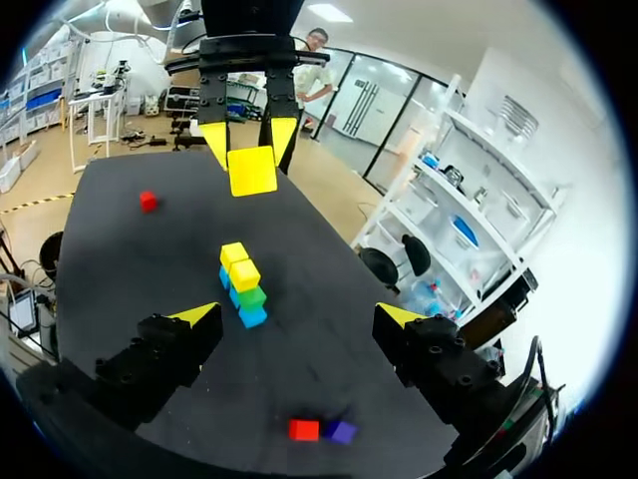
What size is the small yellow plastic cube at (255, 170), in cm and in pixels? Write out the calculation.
True span ≈ 3.0 cm
Edge pixels: (229, 174), (275, 168)
Span in the image = √((275 − 229)² + (174 − 168)²) = 46 px
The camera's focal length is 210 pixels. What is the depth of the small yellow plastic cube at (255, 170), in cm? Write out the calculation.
Distance = focal length × true span / span in the image = 210 × 3.0 / 46 = 13.7 cm
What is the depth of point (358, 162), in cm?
350.5
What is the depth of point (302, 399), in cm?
23.7
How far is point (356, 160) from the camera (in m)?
3.534
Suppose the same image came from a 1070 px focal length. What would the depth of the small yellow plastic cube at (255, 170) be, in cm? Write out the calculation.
Distance = focal length × true span / span in the image = 1070 × 3.0 / 46 = 69.8 cm
